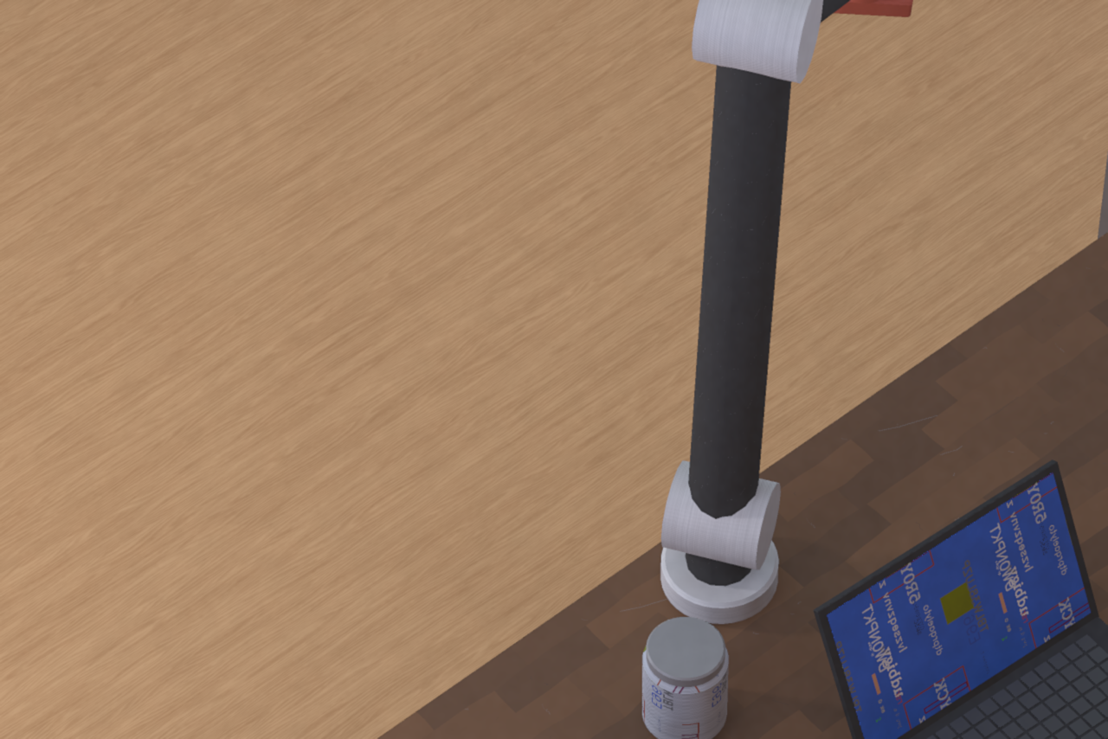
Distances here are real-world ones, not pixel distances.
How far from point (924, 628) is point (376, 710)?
114.0 centimetres

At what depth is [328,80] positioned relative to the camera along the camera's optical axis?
21.059ft

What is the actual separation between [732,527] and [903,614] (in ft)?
0.660

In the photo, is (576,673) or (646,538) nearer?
(576,673)

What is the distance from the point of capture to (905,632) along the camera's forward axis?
4.768 metres

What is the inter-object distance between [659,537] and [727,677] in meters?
1.133

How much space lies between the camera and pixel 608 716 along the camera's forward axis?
4.847 meters

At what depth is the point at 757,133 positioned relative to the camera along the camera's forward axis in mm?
4476

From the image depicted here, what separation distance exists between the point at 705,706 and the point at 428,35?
6.260 feet

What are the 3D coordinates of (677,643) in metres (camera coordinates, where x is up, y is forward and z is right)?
(-0.276, 4.761, 0.124)

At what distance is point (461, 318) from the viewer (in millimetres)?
6145

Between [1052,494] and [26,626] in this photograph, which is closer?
[1052,494]

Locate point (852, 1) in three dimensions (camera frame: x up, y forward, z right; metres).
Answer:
(0.380, 4.863, 0.307)

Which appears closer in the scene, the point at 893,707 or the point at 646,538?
the point at 893,707

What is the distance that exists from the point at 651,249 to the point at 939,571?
59.59 inches

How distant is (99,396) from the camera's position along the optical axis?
606.6 centimetres

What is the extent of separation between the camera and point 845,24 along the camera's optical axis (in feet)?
21.250

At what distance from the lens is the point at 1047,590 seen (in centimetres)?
485.9

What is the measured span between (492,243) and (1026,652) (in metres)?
1.545

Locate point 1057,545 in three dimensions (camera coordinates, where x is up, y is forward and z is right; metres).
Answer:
(-0.181, 4.849, 0.517)

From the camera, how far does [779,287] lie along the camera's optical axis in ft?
20.252
